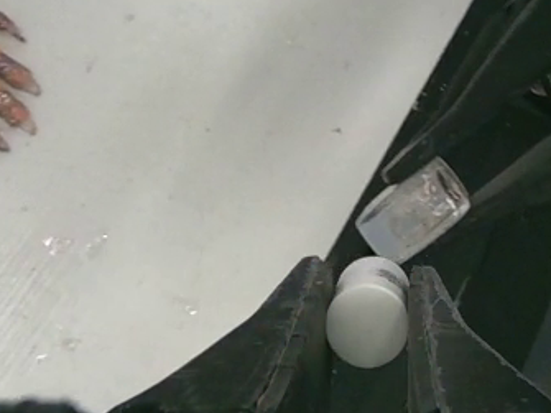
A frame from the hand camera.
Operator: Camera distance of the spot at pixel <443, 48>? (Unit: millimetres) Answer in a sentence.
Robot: That's 536 mm.
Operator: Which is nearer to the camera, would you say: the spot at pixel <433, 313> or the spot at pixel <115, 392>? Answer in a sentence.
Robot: It looks like the spot at pixel <433, 313> is nearer.
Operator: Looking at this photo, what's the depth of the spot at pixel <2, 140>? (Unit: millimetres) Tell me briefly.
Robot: Approximately 449 mm.
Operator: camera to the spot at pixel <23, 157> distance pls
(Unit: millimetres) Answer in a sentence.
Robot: Its depth is about 457 mm.
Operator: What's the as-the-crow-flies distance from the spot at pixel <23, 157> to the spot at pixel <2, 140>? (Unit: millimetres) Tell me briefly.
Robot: About 15 mm, straight-line.
